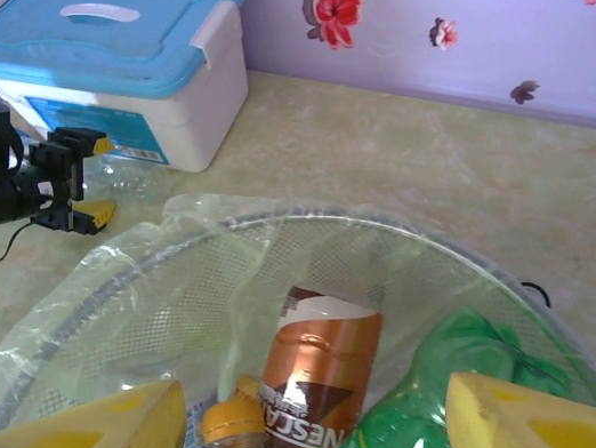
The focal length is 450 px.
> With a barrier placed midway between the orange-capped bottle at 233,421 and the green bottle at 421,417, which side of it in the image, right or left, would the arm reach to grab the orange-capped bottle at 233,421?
left
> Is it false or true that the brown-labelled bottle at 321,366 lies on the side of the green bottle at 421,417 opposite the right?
true
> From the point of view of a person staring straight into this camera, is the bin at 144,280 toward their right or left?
right
